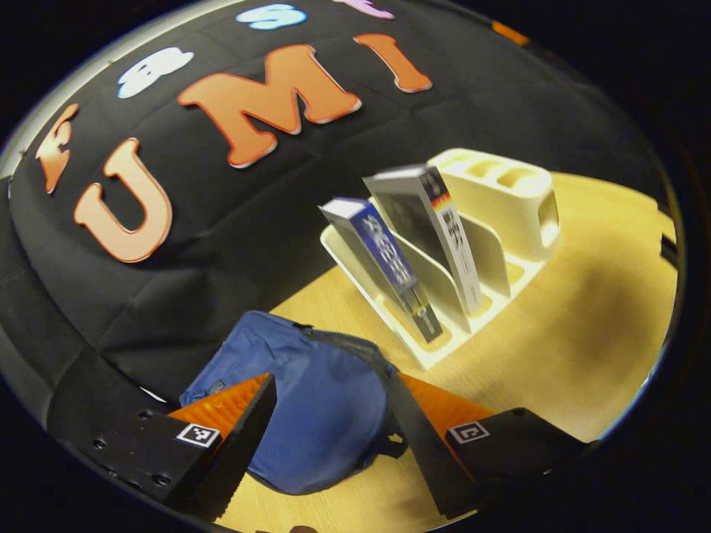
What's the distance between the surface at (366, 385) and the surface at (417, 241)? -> 0.248 m
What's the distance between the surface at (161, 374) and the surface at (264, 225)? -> 0.704 m
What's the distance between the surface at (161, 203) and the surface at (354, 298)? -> 0.560 m
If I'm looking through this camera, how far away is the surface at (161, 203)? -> 0.422 m
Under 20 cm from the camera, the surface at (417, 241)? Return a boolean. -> false
